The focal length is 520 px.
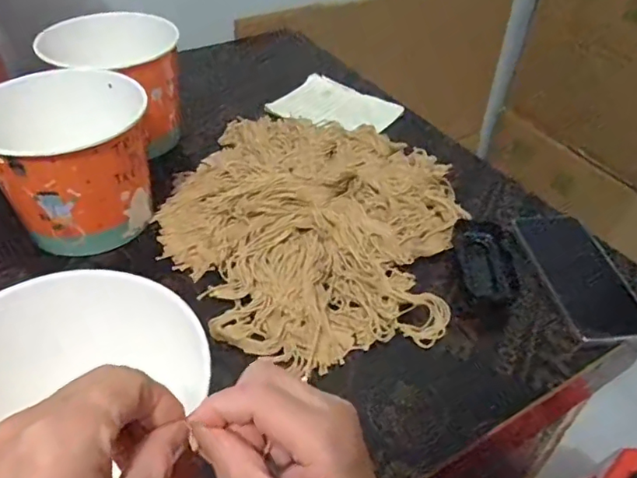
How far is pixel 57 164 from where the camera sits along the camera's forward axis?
0.452m

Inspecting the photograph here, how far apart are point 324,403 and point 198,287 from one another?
28.2 cm

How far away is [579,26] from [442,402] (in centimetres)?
100.8

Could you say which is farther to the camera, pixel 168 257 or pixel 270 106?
pixel 270 106

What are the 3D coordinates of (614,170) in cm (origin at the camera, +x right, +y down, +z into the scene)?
(71.1, -16.5, 125.9)

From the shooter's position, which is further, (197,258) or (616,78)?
(616,78)

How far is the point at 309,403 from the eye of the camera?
0.830ft

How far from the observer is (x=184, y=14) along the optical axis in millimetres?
1147

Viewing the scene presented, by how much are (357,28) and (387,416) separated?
2.269 feet

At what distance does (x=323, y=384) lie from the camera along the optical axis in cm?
43.8

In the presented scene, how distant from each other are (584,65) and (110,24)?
101.9cm

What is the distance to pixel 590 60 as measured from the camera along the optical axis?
3.775 ft

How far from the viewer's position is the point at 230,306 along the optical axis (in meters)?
0.493

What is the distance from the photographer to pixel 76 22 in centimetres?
60.9

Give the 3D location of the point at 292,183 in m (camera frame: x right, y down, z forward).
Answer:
(-0.028, -0.058, 0.546)

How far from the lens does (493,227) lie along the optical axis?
56.3 centimetres

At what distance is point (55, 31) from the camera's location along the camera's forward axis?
603 mm

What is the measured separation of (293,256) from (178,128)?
0.278 m

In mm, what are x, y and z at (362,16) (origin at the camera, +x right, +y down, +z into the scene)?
(73, -373, 877)

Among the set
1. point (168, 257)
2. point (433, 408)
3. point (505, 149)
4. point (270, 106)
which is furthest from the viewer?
point (505, 149)

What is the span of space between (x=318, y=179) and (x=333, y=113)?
0.793 ft

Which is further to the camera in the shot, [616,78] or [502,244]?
[616,78]

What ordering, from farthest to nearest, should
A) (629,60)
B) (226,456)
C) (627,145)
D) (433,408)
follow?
(627,145) > (629,60) > (433,408) > (226,456)
